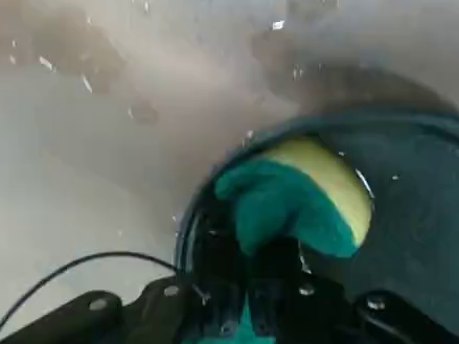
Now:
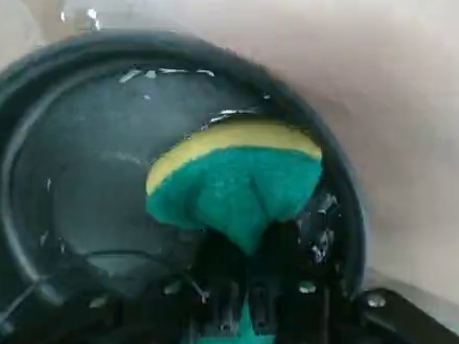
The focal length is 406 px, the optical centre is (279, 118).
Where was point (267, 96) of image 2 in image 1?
moved
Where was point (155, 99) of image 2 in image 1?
moved
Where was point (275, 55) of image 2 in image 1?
out of view
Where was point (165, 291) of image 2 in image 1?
on the gripper
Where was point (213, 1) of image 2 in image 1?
out of view
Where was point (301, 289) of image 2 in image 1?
on the gripper
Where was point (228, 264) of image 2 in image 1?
on the gripper
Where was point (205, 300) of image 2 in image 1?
on the gripper
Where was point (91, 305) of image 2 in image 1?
on the gripper
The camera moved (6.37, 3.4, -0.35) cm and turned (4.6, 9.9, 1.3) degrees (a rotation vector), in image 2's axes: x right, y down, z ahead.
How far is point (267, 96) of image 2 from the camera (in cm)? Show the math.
In image 1: it moved, so can't triangulate
Estimated depth ≈ 15.5 cm
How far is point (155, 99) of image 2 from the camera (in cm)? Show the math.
In image 1: it moved, so can't triangulate
Estimated depth ≈ 16.4 cm
